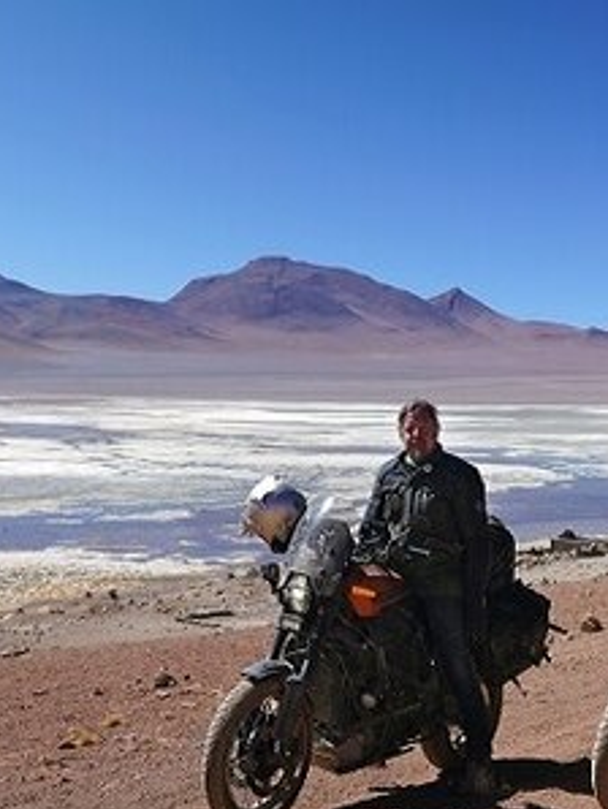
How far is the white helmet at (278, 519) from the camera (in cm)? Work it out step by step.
Edges: (287, 478), (255, 539)
True size ≈ 25.7 cm
Apparent size = √((287 − 255)² + (539 − 478)²) = 69 px
Focal length ≈ 1630 px
Depth = focal length × true size ÷ apparent size = 1630 × 25.7 ÷ 69 = 607.1 cm
